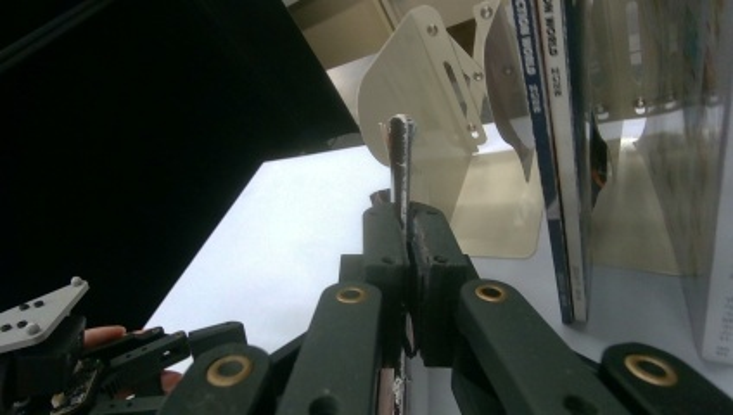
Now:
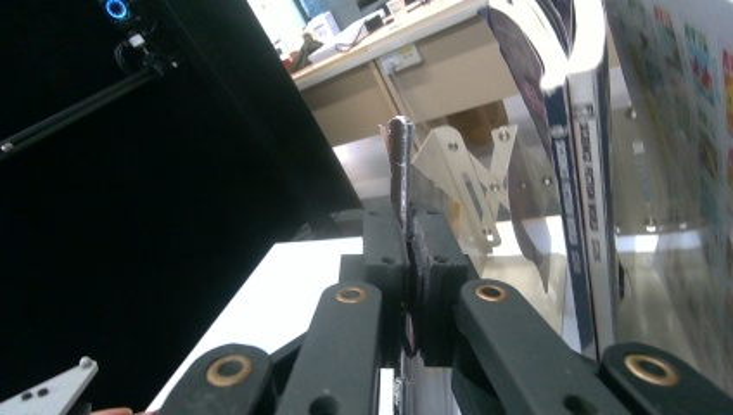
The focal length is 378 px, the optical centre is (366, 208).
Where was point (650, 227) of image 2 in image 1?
[640, 109]
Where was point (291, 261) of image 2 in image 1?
[279, 177]
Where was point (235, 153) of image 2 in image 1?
[222, 78]
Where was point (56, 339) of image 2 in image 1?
[65, 268]
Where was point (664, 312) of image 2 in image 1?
[644, 193]
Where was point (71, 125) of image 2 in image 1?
[40, 50]
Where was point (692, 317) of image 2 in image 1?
[669, 190]
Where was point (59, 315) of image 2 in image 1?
[64, 246]
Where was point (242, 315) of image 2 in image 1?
[234, 230]
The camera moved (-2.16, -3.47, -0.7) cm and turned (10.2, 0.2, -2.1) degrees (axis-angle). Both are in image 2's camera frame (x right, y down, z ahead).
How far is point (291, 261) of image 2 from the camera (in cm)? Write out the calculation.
Match in image 1: (279, 177)
Lens distortion: small
Without the rotation = (279, 177) rotated by (-10.2, -0.2, 2.1) degrees = (278, 241)
Shift in y = 241 - 261 = -20 px
Pixels from centre = 241 - 208 = 33 px
Depth = (focal length × move down - pixels from centre × move ahead) / shift = (378 × (-3.47) - 33 × (-0.7)) / (-20) = (-1311.66 - (-23.1)) / (-20) = -1288.56 / (-20) = 64.4 cm
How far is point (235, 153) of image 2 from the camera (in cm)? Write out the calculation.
Match in image 1: (222, 78)
Lens distortion: small
Without the rotation = (222, 78) rotated by (-10.2, -0.2, 2.1) degrees = (230, 145)
Shift in y = 145 - 153 = -8 px, too small to triangulate
Estimated depth ≈ 158.7 cm
